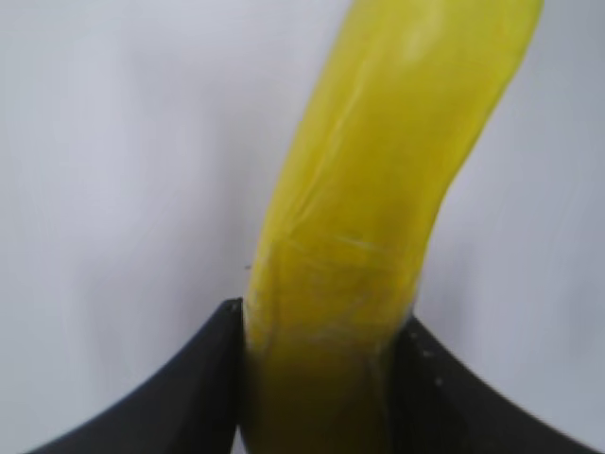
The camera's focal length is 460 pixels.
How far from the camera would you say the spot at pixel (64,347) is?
196 millimetres.
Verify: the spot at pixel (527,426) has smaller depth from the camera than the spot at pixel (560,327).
Yep.
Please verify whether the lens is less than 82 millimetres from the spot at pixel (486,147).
Nope.
